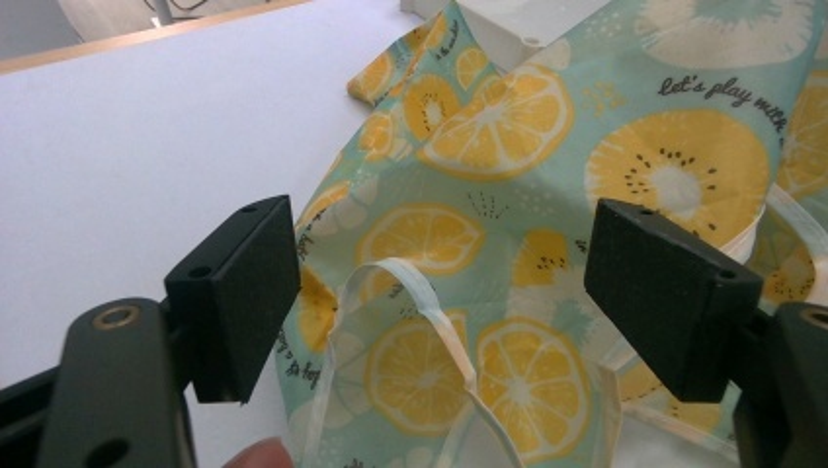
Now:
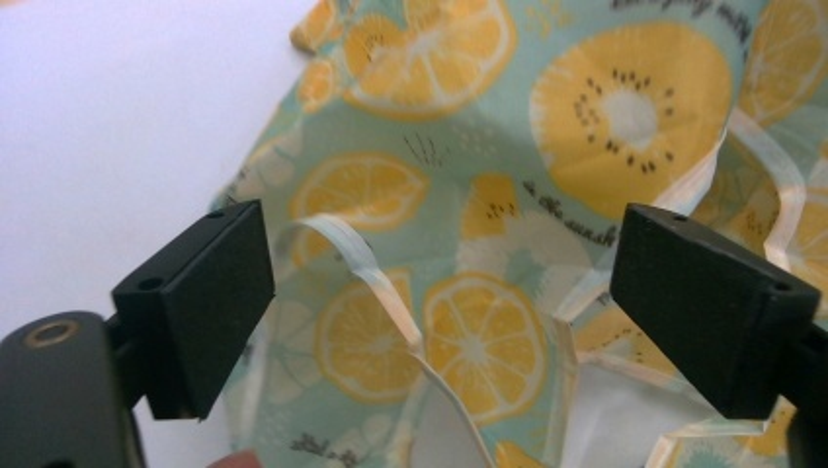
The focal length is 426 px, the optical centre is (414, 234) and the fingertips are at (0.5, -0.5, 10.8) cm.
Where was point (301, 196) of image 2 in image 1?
[369, 238]
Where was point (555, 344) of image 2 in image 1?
[599, 390]
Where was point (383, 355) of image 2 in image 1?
[428, 390]
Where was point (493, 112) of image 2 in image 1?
[552, 178]
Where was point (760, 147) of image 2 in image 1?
[794, 217]
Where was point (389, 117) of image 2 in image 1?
[457, 176]
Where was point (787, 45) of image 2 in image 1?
[818, 127]
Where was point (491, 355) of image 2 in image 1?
[535, 397]
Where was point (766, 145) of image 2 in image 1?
[800, 216]
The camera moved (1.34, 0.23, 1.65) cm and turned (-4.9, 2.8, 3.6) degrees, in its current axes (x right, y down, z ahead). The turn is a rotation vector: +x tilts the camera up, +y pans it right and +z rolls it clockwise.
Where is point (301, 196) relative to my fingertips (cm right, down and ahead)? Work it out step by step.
Same point in image 1: (369, 238)
Lens distortion: small
Without the rotation = (369, 238) rotated by (4.9, -2.8, -3.6) degrees = (347, 205)
Shift in x = 347 - 301 = 46 px
Pixels from centre = 347 - 414 = -67 px
Depth = (focal length * move right - pixels from centre * move ahead) / shift = (426 * 1.34 - (-67) * 1.65) / 46 = (570.84 - (-110.55)) / 46 = 681.39 / 46 = 14.8 cm
Right of the camera = (x - centre x) * depth / focal length = (301 - 414) * 14.8 / 426 = -3.9 cm
Down from the camera = (y - centre y) * depth / focal length = (196 - 234) * 14.8 / 426 = -1.3 cm
From the fingertips = (right, down, depth) - fingertips = (-3.9, -1.3, 14.8) - (0.5, -0.5, 10.8) = (-4.4, -0.8, 4.0) cm
Would the fingertips close on that exact spot? no
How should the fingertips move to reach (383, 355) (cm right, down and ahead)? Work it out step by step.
Same point in image 1: (428, 390)
Lens distortion: small
Without the rotation = (428, 390) rotated by (4.9, -2.8, -3.6) degrees = (415, 349)
Shift in x = 415 - 383 = 32 px
Pixels from centre = 415 - 414 = 1 px
Depth = (focal length * move right - pixels from centre * move ahead) / shift = (426 * 1.34 - 1 * 1.65) / 32 = (570.84 - 1.65) / 32 = 569.19 / 32 = 17.8 cm
Right of the camera = (x - centre x) * depth / focal length = (383 - 414) * 17.8 / 426 = -1.3 cm
Down from the camera = (y - centre y) * depth / focal length = (355 - 234) * 17.8 / 426 = 5.1 cm
From the fingertips = (right, down, depth) - fingertips = (-1.3, 5.1, 17.8) - (0.5, -0.5, 10.8) = (-1.8, 5.6, 7.0) cm
Would the fingertips close on that exact spot? no
